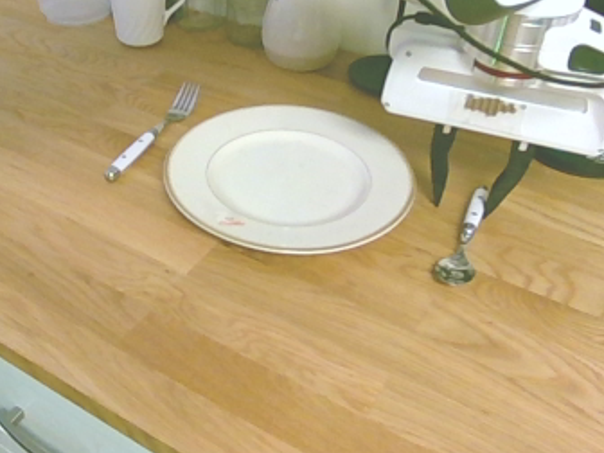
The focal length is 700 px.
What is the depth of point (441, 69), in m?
0.614
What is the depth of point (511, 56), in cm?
55.4
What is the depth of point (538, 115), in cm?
59.7
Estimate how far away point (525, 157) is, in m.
0.630
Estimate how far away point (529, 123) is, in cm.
60.4
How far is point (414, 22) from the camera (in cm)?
61.2
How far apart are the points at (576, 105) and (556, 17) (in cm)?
8.8
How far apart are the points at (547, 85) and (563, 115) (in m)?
0.031
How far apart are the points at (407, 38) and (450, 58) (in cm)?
4.1
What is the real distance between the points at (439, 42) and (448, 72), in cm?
2.9
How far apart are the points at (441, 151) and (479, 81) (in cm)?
8.2
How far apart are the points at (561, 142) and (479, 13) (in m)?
0.192
